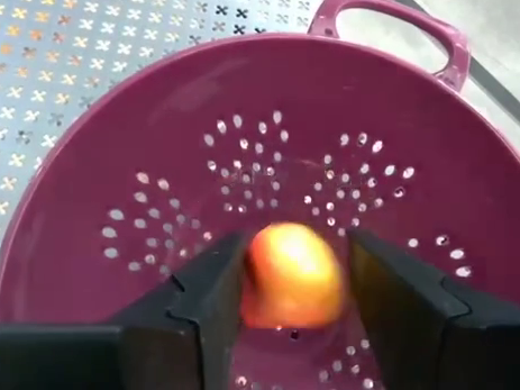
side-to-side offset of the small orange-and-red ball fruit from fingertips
left: 0.4 cm

